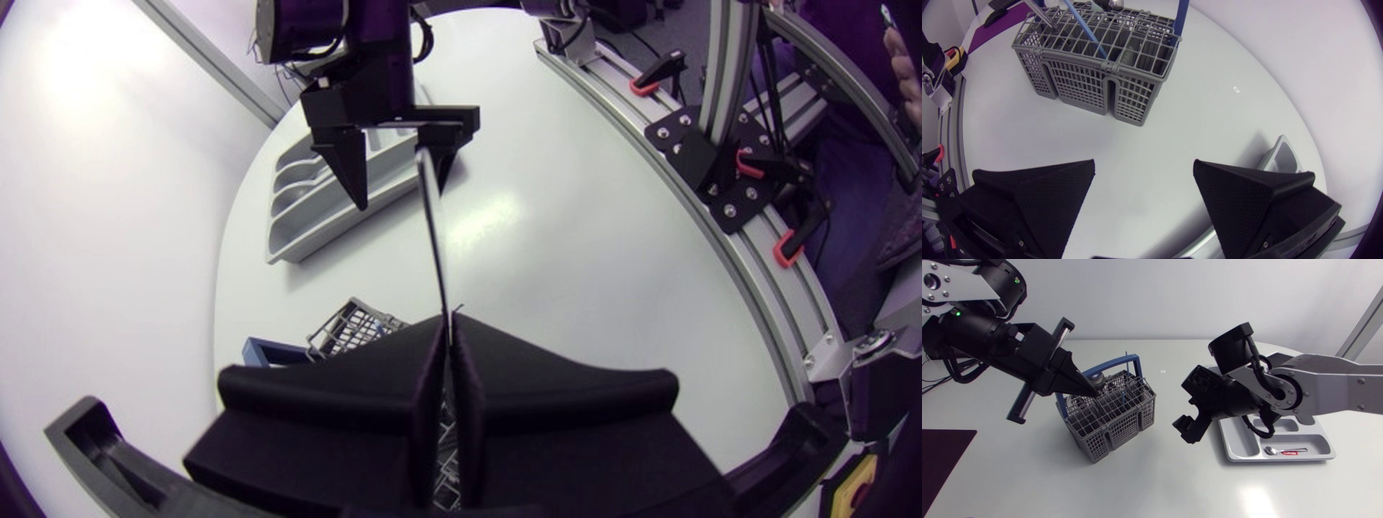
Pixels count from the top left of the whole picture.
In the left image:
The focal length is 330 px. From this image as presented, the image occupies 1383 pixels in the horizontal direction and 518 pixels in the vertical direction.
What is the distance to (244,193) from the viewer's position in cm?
78.9

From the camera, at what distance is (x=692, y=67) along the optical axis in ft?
3.649

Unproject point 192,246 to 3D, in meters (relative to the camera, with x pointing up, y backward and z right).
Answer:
(-0.032, -0.662, -0.666)

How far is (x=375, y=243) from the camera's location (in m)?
0.477

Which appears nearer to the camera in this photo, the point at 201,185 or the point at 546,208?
the point at 546,208

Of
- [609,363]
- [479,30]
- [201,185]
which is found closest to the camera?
[609,363]

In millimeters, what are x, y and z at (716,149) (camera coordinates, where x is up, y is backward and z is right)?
(77, -216, 247)

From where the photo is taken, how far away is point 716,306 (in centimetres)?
24.4

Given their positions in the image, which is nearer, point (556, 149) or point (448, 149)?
point (448, 149)

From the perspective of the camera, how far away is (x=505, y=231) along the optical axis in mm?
393

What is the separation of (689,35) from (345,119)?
202.1cm

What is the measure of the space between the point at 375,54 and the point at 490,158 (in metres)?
0.269

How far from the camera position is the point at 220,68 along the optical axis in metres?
0.691

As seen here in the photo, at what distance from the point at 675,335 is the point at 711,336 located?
0.043 m

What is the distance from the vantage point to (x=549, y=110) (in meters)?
0.445

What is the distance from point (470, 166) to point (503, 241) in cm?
13.4

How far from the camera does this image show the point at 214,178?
2.749 feet
